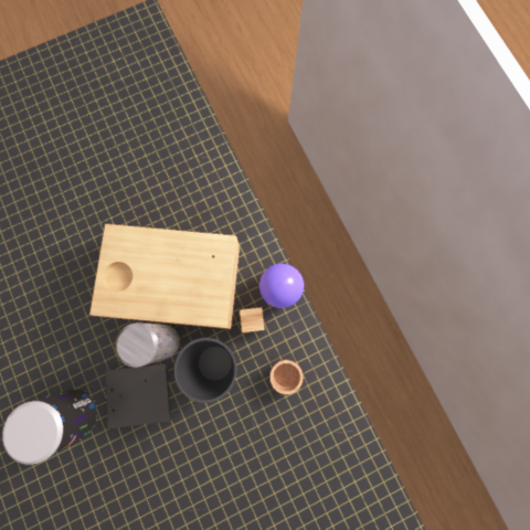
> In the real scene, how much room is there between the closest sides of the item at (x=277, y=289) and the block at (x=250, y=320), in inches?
0.4
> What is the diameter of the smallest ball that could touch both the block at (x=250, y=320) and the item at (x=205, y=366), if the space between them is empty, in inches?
1.2
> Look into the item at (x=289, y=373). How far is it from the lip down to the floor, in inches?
1.3
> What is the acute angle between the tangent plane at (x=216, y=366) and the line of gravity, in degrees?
90
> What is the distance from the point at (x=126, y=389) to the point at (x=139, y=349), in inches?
5.9
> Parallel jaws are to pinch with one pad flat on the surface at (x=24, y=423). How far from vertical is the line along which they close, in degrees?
0
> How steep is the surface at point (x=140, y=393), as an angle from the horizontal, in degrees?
0
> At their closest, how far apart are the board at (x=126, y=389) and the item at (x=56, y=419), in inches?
0.7
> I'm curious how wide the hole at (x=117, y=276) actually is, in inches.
1.7
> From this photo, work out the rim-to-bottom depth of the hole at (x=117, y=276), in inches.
0.5
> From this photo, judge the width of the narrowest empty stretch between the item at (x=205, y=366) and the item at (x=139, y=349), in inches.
0.8
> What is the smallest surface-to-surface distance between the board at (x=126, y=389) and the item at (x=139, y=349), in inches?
0.3
